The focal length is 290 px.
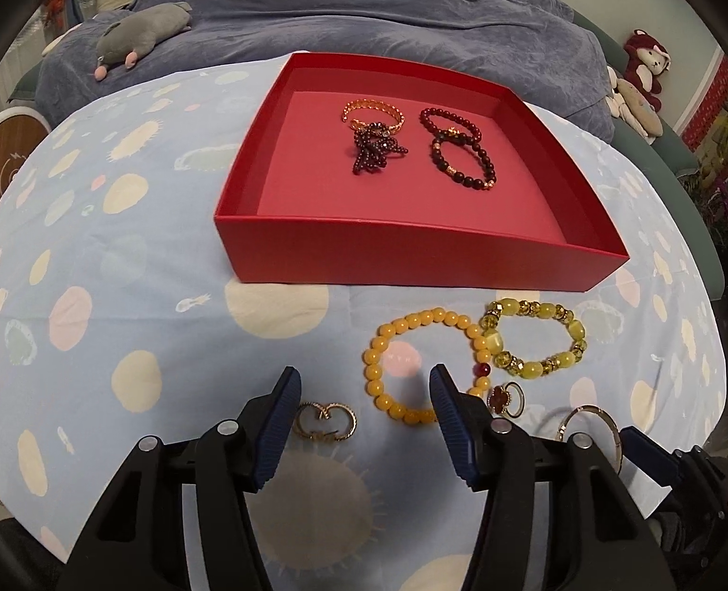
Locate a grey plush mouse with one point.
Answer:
[137, 36]

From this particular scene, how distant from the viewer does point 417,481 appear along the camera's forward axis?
0.364 feet

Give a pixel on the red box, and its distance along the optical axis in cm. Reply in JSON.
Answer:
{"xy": [411, 260], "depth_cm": 13.1}

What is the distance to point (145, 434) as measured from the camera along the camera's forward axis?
0.326 feet

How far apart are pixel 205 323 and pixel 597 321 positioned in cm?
26.0

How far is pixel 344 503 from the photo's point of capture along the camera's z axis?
103 mm

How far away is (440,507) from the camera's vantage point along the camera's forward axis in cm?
10.5

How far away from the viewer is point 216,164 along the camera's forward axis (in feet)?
0.601

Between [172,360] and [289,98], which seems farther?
[289,98]

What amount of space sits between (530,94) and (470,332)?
99.3 cm

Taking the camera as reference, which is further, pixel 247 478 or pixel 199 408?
pixel 199 408

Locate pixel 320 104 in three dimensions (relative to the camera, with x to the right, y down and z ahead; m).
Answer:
(-0.042, -0.186, 0.236)

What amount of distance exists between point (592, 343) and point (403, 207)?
16.7 cm

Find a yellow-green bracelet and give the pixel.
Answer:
(535, 340)

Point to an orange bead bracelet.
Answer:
[411,366]

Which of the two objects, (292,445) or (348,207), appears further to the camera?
(348,207)

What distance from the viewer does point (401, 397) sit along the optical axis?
12.9cm

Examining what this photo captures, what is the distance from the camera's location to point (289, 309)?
0.460 ft

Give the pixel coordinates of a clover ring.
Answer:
(505, 399)

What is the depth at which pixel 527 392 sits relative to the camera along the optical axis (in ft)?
0.448

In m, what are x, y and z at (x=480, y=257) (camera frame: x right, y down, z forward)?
(0.056, -0.018, 0.131)

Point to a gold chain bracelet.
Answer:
(373, 114)

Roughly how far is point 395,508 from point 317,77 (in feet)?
1.155
